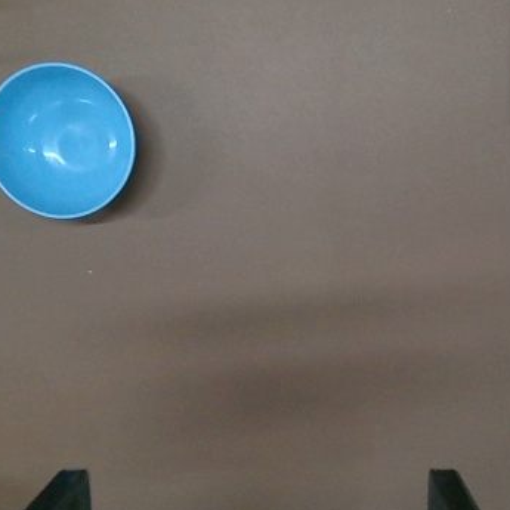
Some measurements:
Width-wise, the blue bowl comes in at 13.6 cm.
